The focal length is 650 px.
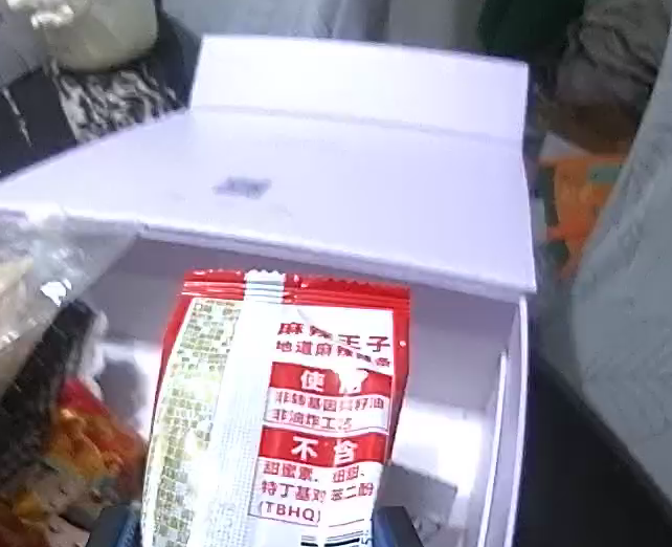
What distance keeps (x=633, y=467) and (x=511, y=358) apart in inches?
3.00

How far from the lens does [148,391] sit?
0.740 ft

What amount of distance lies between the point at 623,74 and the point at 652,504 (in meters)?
1.68

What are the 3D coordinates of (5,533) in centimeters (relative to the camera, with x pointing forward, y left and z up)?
(15.0, 9.0, -7.0)

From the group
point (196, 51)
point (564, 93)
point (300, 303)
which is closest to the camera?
point (300, 303)

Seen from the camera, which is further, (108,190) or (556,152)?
(556,152)

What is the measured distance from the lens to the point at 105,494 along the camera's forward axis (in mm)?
161

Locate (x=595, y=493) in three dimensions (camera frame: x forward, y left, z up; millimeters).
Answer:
(201, -91, -72)

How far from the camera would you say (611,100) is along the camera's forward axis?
5.385ft

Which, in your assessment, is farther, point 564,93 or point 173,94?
point 564,93

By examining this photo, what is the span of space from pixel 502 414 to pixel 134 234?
0.439 feet

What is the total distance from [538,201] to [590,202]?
0.390ft

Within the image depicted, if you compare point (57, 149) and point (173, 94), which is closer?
point (57, 149)

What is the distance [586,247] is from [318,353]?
37.7 centimetres

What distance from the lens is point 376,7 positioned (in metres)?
0.41

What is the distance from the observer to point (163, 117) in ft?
1.28

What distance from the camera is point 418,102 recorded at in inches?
15.33

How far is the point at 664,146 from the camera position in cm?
40.3

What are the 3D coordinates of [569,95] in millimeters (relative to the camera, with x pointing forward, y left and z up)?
(1735, -680, 520)

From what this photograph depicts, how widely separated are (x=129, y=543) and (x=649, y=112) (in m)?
0.44

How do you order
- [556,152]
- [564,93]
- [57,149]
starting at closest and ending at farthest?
[57,149] < [556,152] < [564,93]

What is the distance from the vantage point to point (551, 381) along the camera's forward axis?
0.24 meters

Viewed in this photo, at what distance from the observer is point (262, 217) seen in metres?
0.22
